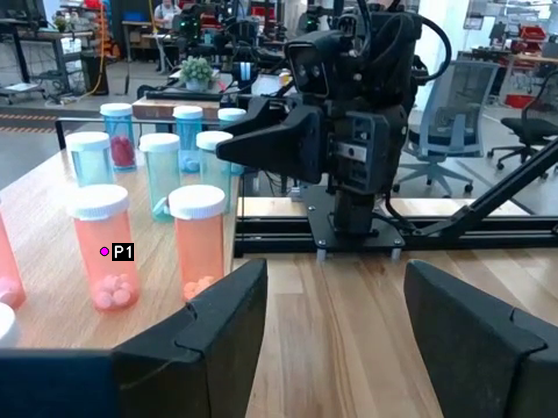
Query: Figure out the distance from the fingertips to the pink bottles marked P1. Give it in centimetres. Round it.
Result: 13
